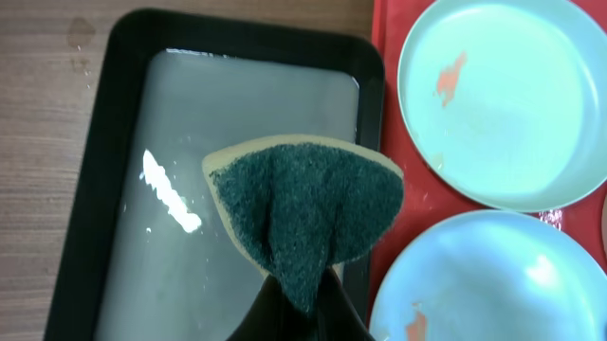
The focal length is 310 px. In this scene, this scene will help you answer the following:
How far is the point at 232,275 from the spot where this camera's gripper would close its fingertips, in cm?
14.5

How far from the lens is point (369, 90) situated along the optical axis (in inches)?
9.04

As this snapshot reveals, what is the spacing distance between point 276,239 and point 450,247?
19.9 centimetres

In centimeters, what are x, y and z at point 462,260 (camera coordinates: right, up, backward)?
(12.0, -6.8, -23.3)

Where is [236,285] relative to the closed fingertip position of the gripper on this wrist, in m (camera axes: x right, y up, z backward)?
(-0.048, -0.050, -0.129)

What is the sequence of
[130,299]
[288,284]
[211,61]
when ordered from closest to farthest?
1. [288,284]
2. [130,299]
3. [211,61]

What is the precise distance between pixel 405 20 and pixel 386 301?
0.228m

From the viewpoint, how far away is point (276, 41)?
224 mm

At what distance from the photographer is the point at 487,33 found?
26.0 cm

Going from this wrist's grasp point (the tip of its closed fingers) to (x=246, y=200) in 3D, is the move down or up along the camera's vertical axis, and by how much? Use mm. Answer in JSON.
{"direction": "up", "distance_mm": 26}

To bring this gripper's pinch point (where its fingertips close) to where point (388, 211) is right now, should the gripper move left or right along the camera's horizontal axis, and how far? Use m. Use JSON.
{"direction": "right", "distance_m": 0.025}

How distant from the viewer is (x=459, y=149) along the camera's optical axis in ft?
0.806

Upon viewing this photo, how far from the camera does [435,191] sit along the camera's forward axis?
0.241 m

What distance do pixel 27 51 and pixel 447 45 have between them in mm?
341

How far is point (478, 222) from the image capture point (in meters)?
0.230

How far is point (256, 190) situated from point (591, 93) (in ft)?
1.027

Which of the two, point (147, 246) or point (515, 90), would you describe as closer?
point (147, 246)

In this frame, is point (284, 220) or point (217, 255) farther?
point (217, 255)

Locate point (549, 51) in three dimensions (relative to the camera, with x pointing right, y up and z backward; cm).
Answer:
(21.0, 10.2, -26.0)

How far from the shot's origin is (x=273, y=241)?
0.079 meters

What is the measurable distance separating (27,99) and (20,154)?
4.4cm

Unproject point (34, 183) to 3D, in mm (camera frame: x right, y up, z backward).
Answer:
(-202, -9, -228)

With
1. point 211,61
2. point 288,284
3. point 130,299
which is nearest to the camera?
point 288,284

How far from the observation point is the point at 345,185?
0.082m

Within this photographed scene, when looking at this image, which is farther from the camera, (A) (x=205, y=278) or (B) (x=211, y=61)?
(B) (x=211, y=61)

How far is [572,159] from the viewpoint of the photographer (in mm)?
248

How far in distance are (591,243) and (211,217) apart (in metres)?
0.297
